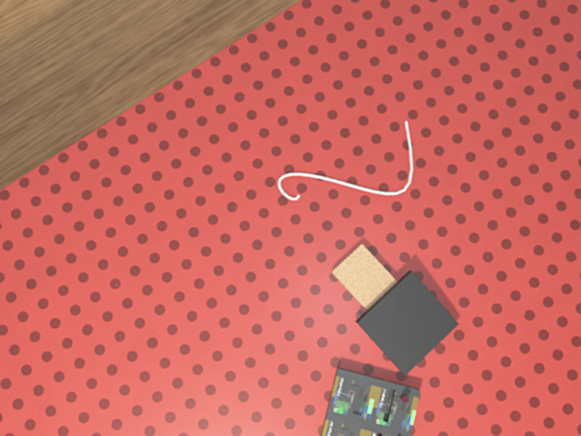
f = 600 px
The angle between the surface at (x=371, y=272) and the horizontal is 0°.
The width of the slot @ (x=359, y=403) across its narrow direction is 1.4 cm.
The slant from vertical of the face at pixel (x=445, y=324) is 81°.
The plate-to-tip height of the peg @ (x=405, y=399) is 1.5 cm.
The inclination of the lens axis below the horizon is 82°.
